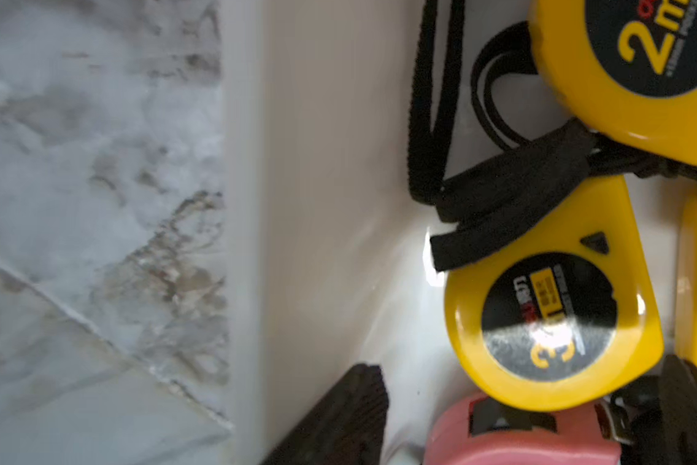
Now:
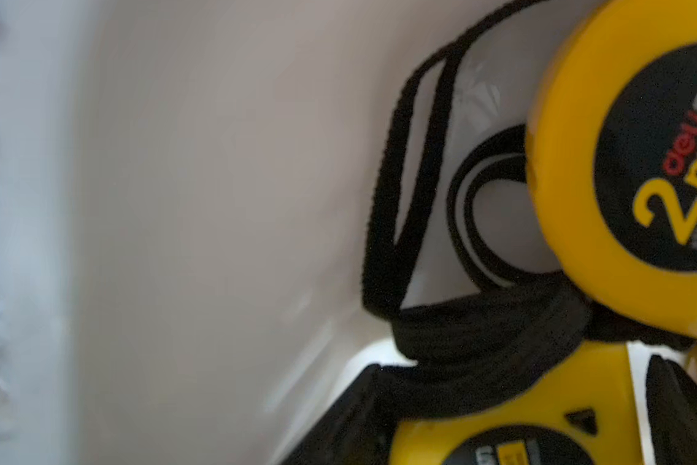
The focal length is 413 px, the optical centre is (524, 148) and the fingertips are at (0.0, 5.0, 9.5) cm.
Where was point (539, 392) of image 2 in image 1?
[558, 221]
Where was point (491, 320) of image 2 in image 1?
[515, 168]
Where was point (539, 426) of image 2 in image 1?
[561, 252]
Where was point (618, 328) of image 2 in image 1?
[616, 163]
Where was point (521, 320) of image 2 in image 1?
[540, 156]
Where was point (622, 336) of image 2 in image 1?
[620, 169]
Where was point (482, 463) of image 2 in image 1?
[519, 291]
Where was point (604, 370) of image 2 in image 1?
[609, 197]
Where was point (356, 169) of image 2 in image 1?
[396, 63]
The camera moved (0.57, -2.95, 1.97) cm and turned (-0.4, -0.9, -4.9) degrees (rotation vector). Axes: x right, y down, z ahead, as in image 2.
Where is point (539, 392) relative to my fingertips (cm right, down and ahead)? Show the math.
In image 1: (558, 221)
Lens distortion: small
Corrected for the turn = (558, 221) rotated by (0.4, 0.9, 4.9) degrees = (558, 221)
Parallax in y = 221 - 392 = -171 px
Pixels from centre = 221 - 148 = 73 px
Depth = (focal length * move down - pixels from centre * move ahead) / parallax = (413 * (-2.95) - 73 * 1.97) / (-171) = (-1218.35 - 143.81) / (-171) = -1362.16 / (-171) = 8.0 cm
Right of the camera ~ 0.3 cm
Down from the camera ~ 4.4 cm
From the fingertips = (right, down, depth) - fingertips = (0.3, 4.4, 8.0) - (0.0, 5.0, 9.5) = (0.3, -0.6, -1.5) cm
Between the fingers? maybe
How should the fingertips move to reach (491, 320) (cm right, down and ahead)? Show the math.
In image 1: (515, 168)
Lens distortion: small
Corrected for the turn = (515, 168) rotated by (0.4, 0.9, 4.9) degrees = (520, 165)
Parallax in y = 165 - 320 = -155 px
Pixels from centre = 165 - 148 = 17 px
Depth = (focal length * move down - pixels from centre * move ahead) / parallax = (413 * (-2.95) - 17 * 1.97) / (-155) = (-1218.35 - 33.49) / (-155) = -1251.84 / (-155) = 8.1 cm
Right of the camera ~ -0.6 cm
Down from the camera ~ 3.1 cm
From the fingertips = (right, down, depth) - fingertips = (-0.6, 3.1, 8.1) - (0.0, 5.0, 9.5) = (-0.6, -1.9, -1.4) cm
Between the fingers? no
